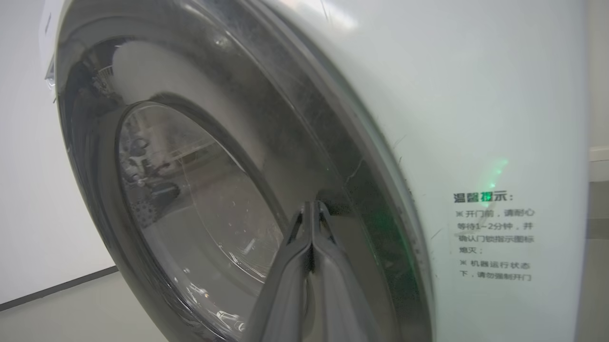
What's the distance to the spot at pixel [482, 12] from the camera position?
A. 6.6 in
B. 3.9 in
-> B. 3.9 in
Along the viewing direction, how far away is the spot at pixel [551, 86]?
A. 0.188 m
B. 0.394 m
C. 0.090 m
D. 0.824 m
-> C. 0.090 m
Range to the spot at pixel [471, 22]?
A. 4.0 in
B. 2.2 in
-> A. 4.0 in
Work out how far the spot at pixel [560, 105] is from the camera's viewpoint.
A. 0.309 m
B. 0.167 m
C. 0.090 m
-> C. 0.090 m
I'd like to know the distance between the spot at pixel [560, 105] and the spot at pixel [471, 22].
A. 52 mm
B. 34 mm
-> A. 52 mm
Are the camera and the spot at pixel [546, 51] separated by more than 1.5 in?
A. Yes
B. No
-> A. Yes
